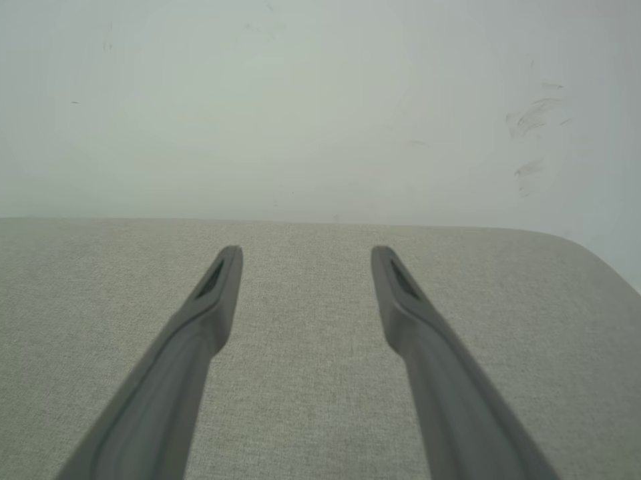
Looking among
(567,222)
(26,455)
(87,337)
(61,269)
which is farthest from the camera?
(567,222)

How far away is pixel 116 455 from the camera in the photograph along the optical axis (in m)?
0.051

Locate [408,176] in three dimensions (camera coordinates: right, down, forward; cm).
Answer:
(17.2, -12.5, 64.2)

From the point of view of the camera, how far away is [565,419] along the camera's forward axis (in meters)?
0.238

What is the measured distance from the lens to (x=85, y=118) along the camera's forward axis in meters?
0.616

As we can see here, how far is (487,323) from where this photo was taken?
0.313 meters

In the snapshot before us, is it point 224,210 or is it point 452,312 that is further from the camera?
point 224,210

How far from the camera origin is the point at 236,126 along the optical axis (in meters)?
0.609

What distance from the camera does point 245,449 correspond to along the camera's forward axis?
0.706 ft

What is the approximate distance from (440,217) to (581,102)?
0.299 m

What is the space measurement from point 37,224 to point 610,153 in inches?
40.14

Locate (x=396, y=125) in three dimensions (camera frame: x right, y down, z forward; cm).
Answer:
(13.6, -20.9, 59.2)

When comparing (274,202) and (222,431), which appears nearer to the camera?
(222,431)

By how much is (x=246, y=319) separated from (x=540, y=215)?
0.638 m

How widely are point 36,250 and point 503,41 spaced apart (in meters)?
0.768

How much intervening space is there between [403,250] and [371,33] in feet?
1.191

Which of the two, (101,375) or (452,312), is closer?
(101,375)

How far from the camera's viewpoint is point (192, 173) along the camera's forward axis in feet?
2.184

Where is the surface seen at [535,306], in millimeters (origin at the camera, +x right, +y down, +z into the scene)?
(217, 67, 335)

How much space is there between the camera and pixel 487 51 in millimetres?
524

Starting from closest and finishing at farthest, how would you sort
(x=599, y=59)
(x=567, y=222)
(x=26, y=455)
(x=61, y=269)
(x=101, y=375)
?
(x=26, y=455) < (x=101, y=375) < (x=61, y=269) < (x=599, y=59) < (x=567, y=222)

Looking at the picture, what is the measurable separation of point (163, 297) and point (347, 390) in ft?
0.696

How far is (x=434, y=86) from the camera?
55.5 centimetres
